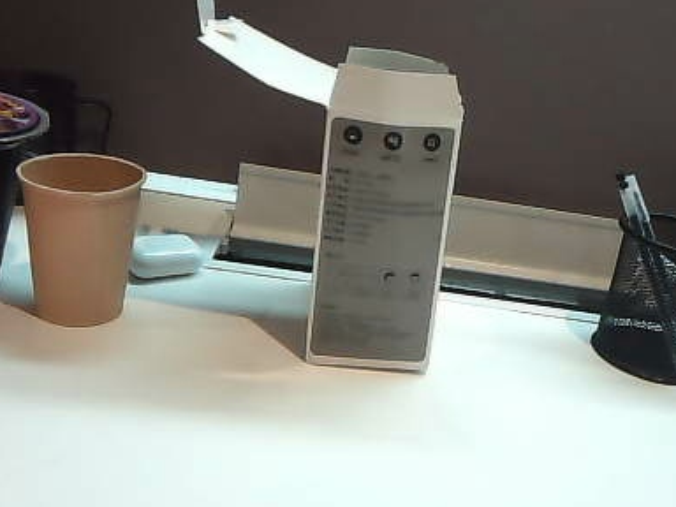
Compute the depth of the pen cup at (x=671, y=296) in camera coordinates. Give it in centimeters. 53.3 cm.
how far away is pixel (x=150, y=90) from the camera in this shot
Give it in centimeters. 72.0 cm.
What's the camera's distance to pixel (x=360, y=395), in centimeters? 48.3 cm.
